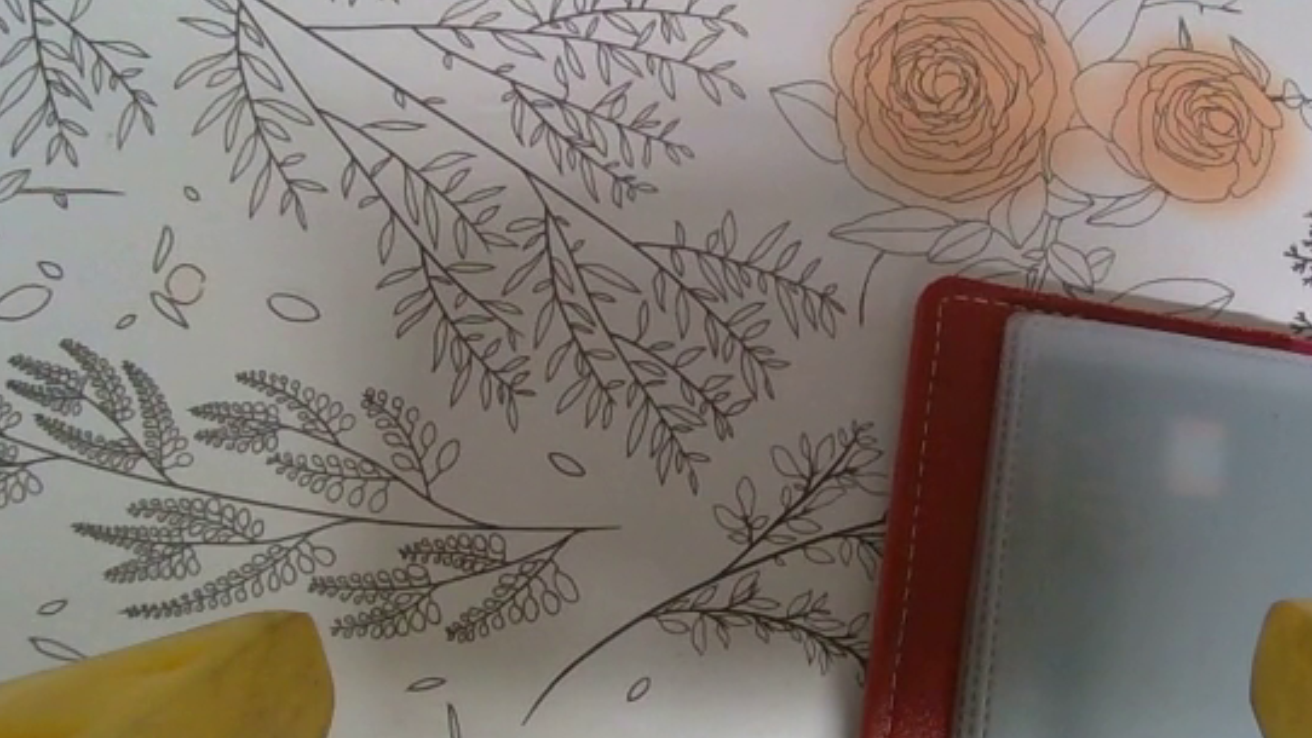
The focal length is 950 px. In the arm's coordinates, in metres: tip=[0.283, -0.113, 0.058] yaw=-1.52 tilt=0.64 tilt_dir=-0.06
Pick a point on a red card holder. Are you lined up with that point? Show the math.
Red card holder: at (964, 315)
Going straight down, the gripper lands at: (765, 595)
Gap right in the picture ≈ 0.031 m
Gap up in the picture ≈ 0.041 m
Picture right, in the arm's axes = (cos(yaw), sin(yaw)) = (cos(-1.52), sin(-1.52)) = (0.051, -0.999)
Picture up, in the arm's axes = (-sin(yaw), cos(yaw)) = (0.999, 0.051)
Move = gap right · picture right + gap up · picture up = 0.031 · (0.051, -0.999) + 0.041 · (0.999, 0.051) = (0.043, -0.029) m
Goal = tip + move = (0.283, -0.113) + (0.043, -0.029) = (0.326, -0.142) m
Distance to move = √(0.043² + (-0.029)²) = 0.052 m
Lined up (within 0.02 m)? 0.052 ≥ 0.02, so no
